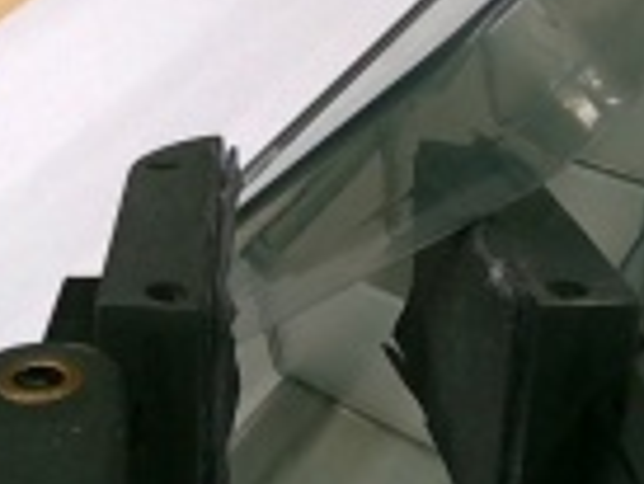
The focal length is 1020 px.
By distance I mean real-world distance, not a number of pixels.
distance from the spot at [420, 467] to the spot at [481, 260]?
129 millimeters.
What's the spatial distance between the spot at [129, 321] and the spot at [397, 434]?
143 millimeters.
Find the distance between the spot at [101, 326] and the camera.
80 millimeters.
